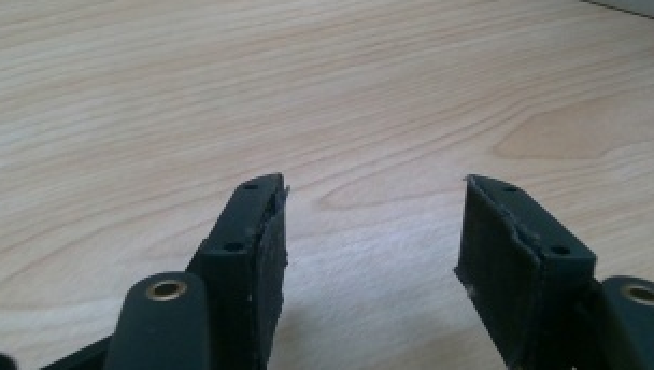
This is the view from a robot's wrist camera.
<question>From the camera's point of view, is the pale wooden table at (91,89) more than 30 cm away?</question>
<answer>no</answer>
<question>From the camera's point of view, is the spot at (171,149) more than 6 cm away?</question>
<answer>yes</answer>
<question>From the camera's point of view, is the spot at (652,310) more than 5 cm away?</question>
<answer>yes</answer>
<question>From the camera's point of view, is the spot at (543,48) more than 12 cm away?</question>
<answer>yes</answer>
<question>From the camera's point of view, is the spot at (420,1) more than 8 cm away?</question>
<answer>yes</answer>
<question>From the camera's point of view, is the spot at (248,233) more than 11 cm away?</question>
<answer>no</answer>
